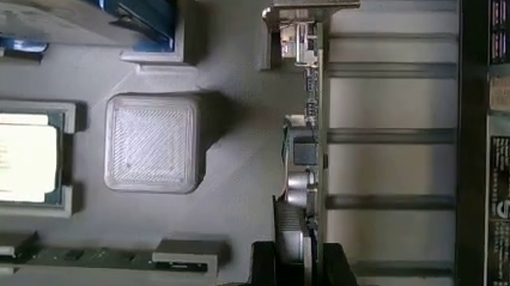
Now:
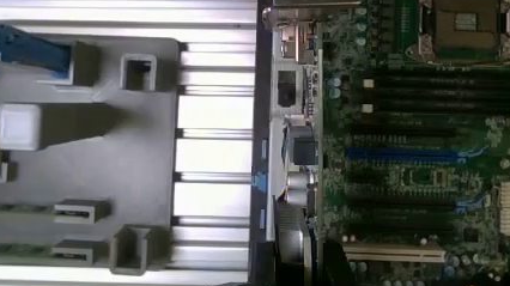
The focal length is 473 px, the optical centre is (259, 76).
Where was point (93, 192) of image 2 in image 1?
[206, 228]
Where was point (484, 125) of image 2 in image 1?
out of view
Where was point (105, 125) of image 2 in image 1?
[219, 126]
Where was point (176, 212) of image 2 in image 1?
hidden
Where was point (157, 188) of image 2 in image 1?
hidden
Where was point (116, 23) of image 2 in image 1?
out of view
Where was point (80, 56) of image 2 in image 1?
[190, 17]
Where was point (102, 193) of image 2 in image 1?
[218, 229]
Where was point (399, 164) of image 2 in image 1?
out of view
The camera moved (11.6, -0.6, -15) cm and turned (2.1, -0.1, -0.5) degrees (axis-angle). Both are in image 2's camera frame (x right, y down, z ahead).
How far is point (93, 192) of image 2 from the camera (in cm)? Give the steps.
Match in image 1: (206, 228)
Lens distortion: small
With the camera's turn undone = (206, 228) rotated by (-2.1, 0.1, 0.5) degrees = (205, 247)
Disparity in x = 205 − 93 = 112 px
Pixels from centre = 205 − 259 = -54 px
Depth = (focal length × move right − pixels from centre × move ahead) / disparity = (473 × 11.6 − (-54) × (-15)) / 112 = (5486.8 − 810) / 112 = 4676.8 / 112 = 41.8 cm
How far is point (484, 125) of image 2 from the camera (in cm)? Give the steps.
Match in image 1: out of view, so can't triangulate
Estimated depth ≈ 40.2 cm
